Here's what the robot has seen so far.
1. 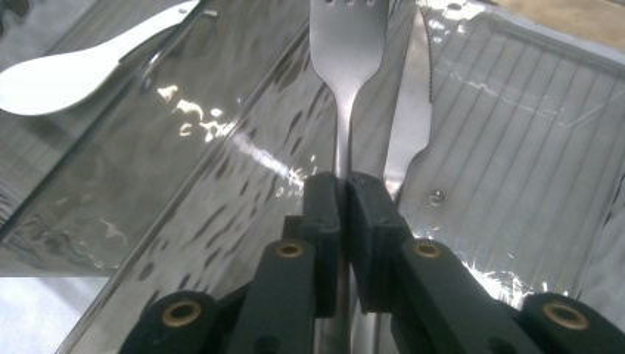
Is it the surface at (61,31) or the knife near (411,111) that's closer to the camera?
The knife near (411,111).

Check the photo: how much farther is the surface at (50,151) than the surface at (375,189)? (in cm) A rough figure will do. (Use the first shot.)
Roughly 10cm.

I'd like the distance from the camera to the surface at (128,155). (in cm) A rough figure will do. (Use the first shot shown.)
Roughly 13cm.

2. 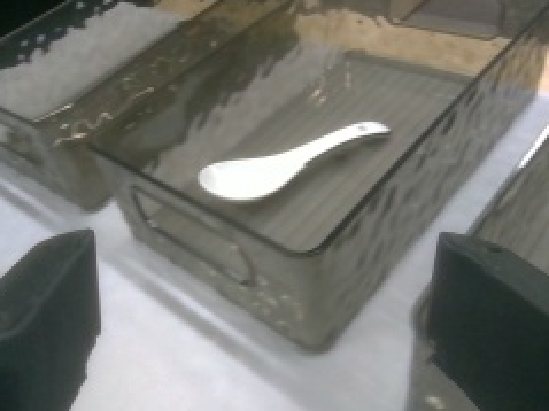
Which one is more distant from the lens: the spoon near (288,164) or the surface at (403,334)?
The spoon near (288,164).

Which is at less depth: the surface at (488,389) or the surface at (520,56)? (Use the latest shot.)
The surface at (488,389).

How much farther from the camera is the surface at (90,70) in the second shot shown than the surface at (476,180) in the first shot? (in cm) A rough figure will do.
29cm.

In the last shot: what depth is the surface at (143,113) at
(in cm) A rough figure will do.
Roughly 29cm.

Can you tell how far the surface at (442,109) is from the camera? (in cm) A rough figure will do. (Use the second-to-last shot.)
Roughly 18cm.

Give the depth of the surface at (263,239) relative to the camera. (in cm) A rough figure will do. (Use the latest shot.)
Roughly 20cm.

